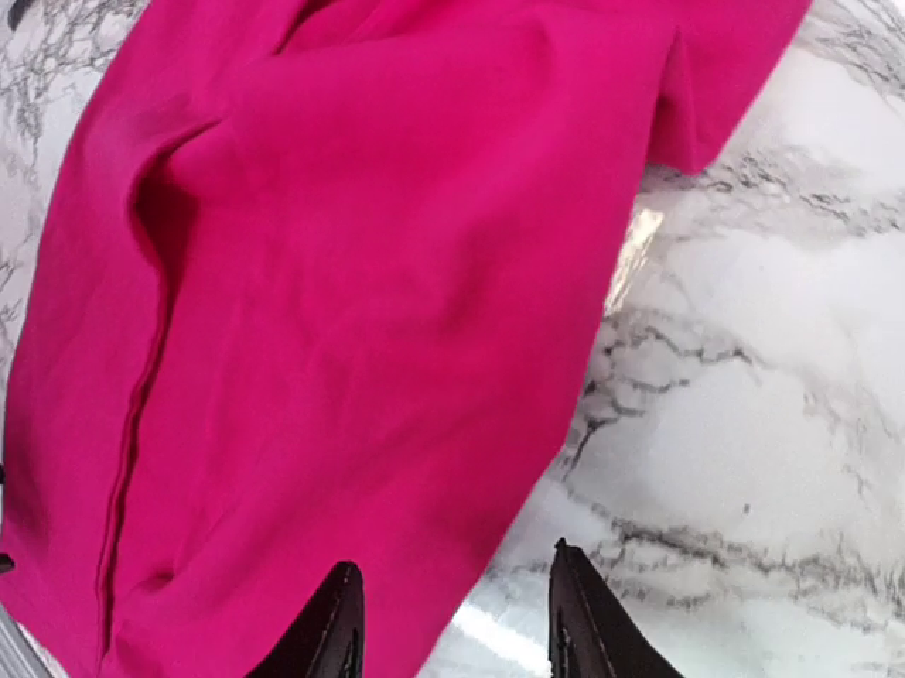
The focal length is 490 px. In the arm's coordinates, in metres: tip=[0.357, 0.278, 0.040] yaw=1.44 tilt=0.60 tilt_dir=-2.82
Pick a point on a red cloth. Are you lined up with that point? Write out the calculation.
Red cloth: pixel (337, 219)
Spot straight below the gripper: (471, 548)
Error right in the image ~ -0.032 m
Error up in the image ~ 0.085 m
Image right, in the arm's axes = (cos(yaw), sin(yaw)) = (cos(1.44), sin(1.44)) = (0.130, 0.991)
Image up, in the arm's axes = (-sin(yaw), cos(yaw)) = (-0.991, 0.130)
Move = error right * image right + error up * image up = -0.032 * (0.130, 0.991) + 0.085 * (-0.991, 0.130) = (-0.088, -0.021) m
New position = tip + move = (0.357, 0.278) + (-0.088, -0.021) = (0.269, 0.257) m
Distance to move = sqrt((-0.088)**2 + (-0.021)**2) = 0.090 m
Lined up (within 0.02 m)? 0.090 >= 0.02, so no
